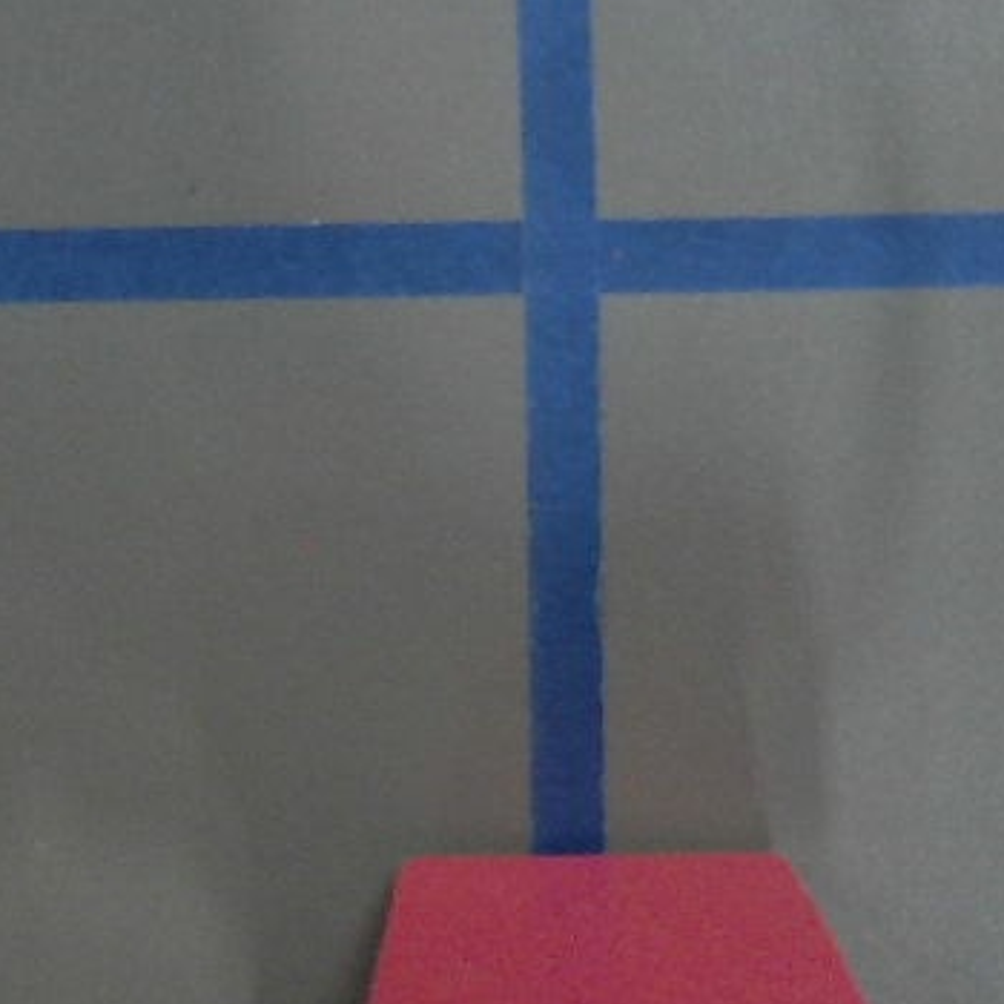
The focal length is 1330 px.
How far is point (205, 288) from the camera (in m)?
0.181
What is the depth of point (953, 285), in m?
0.179
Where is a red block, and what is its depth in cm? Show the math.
Location: (652, 950)
Edges: (382, 952), (839, 952)
Apparent size = 839 − 382 = 457 px
Physical size ≈ 5.1 cm
Distance = focal length × physical size / apparent size = 1330 × 5.1 / 457 = 14.8 cm
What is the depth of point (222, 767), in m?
0.181
